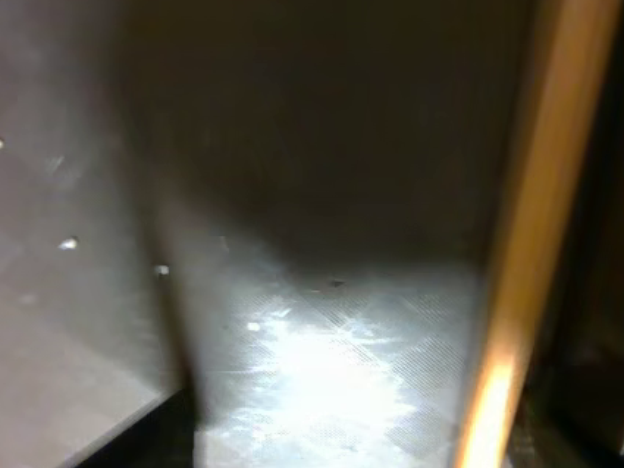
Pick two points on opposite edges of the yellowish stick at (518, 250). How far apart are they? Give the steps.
Real size ≈ 1.1 cm
Opposite edges: (494, 246), (558, 258)
Apparent size = √((558 − 494)² + (258 − 246)²) = 65 px
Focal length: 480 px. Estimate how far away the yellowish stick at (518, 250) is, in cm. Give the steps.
Depth = focal length × real size ÷ apparent size = 480 × 1.1 ÷ 65 = 8.1 cm
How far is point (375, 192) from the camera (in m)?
0.08
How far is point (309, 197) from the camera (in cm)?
7.8
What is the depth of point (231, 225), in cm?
8.0
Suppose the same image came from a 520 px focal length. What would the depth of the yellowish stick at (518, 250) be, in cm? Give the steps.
Depth = focal length × real size ÷ apparent size = 520 × 1.1 ÷ 65 = 8.8 cm
